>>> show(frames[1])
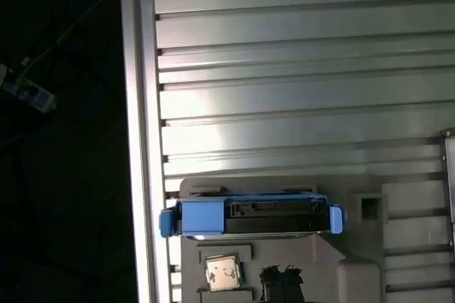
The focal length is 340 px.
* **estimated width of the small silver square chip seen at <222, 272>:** 36 mm
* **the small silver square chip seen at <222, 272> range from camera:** 343 mm
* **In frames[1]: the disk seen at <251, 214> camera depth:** 213 mm
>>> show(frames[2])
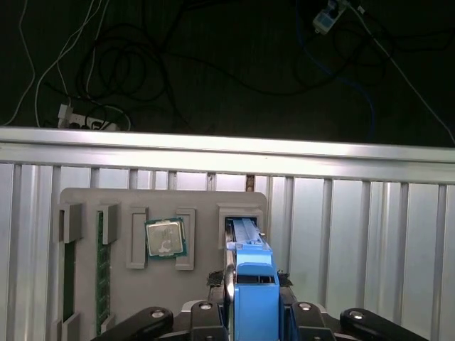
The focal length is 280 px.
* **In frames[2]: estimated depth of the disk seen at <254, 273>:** 132 mm
